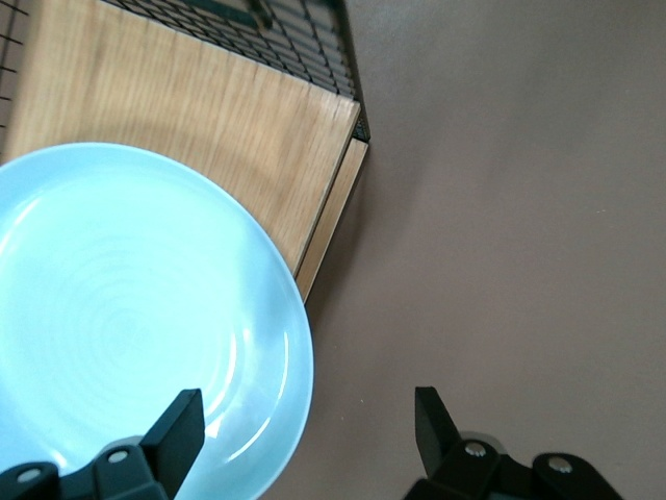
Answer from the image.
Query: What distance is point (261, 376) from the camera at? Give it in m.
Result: Approx. 0.183 metres.
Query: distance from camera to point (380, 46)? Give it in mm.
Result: Approx. 314 millimetres.
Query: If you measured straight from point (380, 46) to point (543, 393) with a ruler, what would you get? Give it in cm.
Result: Approx. 31.8 centimetres.
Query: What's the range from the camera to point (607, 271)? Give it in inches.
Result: Approx. 12.7 inches.
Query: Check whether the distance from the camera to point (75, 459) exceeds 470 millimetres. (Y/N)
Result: N.
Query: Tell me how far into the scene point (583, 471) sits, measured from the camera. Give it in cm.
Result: Approx. 9.5 centimetres.
